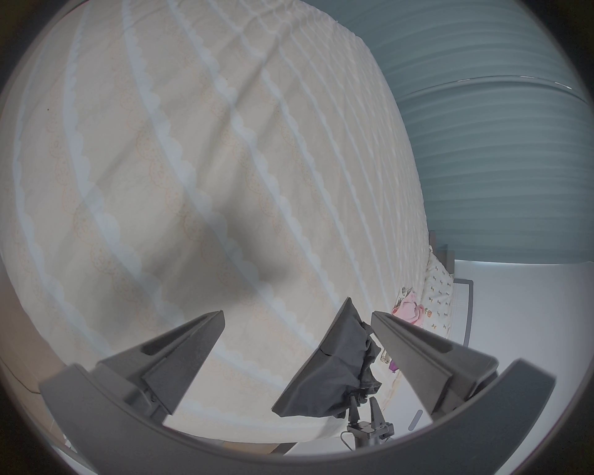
1. How much distance lies between the surface at (385, 161) and the surface at (151, 244), point to point (centimetres)? Number only.
54.7
2. Find the distance between the surface at (433, 328) and the camera. Measure in centimetres. Number only.
80.4
3. Depth estimate for the surface at (385, 161), please. Measure in centimetres. Number only.
41.6
4. Now find how far the surface at (193, 162) is from the surface at (214, 375). Measure in centimetres. Number only.
21.1
5. Does the surface at (326, 112) fall at a range of less than 50 cm from the camera?
Yes.
6. Which is the more faraway one, the surface at (151, 244) or the surface at (366, 189)?
surface at (366, 189)
7. What distance is the surface at (214, 375) from the camera at (centimetres)? Number only.
12.4
